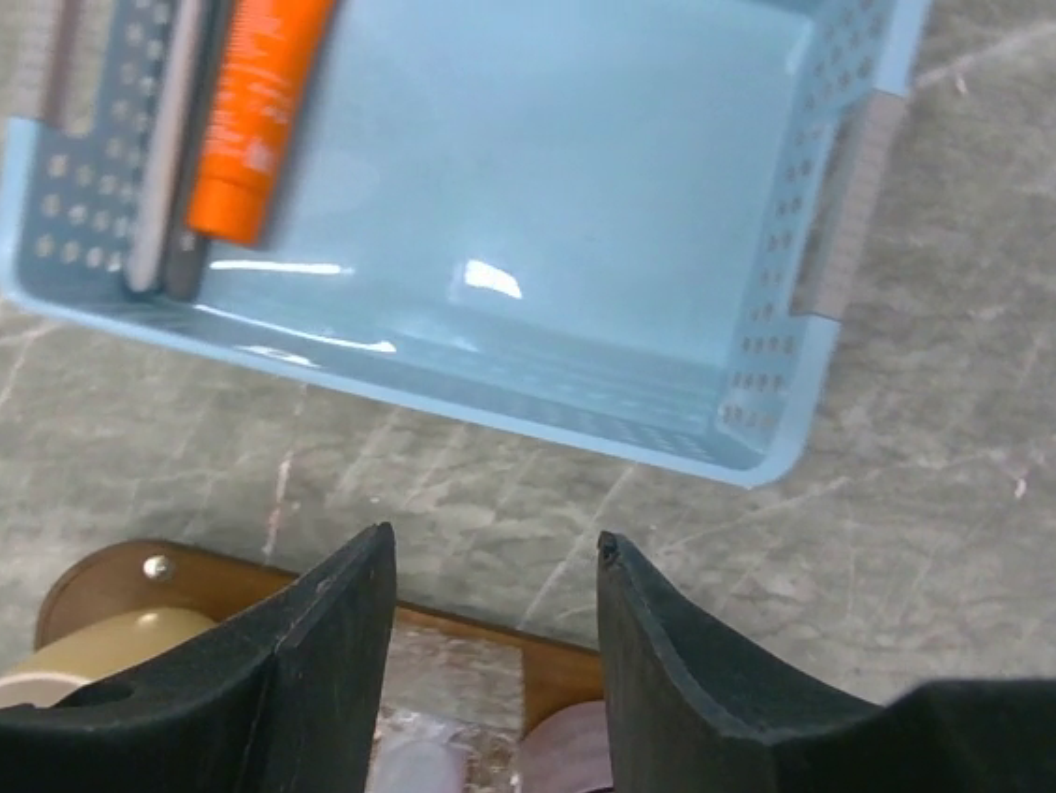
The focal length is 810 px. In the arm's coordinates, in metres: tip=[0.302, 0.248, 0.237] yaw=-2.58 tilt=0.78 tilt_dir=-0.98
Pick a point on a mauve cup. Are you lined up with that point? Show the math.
Mauve cup: pixel (565, 752)
Going straight down, the gripper lands at: (524, 442)
Error right in the image ≈ 0.018 m
Error up in the image ≈ -0.113 m
Image right, in the arm's axes = (cos(yaw), sin(yaw)) = (cos(-2.58), sin(-2.58)) = (-0.846, -0.533)
Image up, in the arm's axes = (-sin(yaw), cos(yaw)) = (0.533, -0.846)
Move = error right × image right + error up × image up = 0.018 × (-0.846, -0.533) + (-0.113) × (0.533, -0.846) = (-0.075, 0.086) m
New position = tip + move = (0.302, 0.248) + (-0.075, 0.086) = (0.227, 0.334) m
Distance to move = √((-0.075)² + 0.086²) = 0.114 m
Lined up (within 0.02 m)? 0.114 ≥ 0.02, so no
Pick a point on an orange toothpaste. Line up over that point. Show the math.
Orange toothpaste: pixel (262, 126)
Going straight down, the gripper lands at: (524, 442)
Error right in the image ≈ -0.108 m
Error up in the image ≈ 0.133 m
Image right, in the arm's axes = (cos(yaw), sin(yaw)) = (cos(-2.58), sin(-2.58)) = (-0.846, -0.533)
Image up, in the arm's axes = (-sin(yaw), cos(yaw)) = (0.533, -0.846)
Move = error right × image right + error up × image up = -0.108 × (-0.846, -0.533) + 0.133 × (0.533, -0.846) = (0.162, -0.055) m
New position = tip + move = (0.302, 0.248) + (0.162, -0.055) = (0.464, 0.193) m
Distance to move = √(0.162² + (-0.055)²) = 0.171 m
Lined up before moving (within 0.02 m)? 0.171 ≥ 0.02, so no
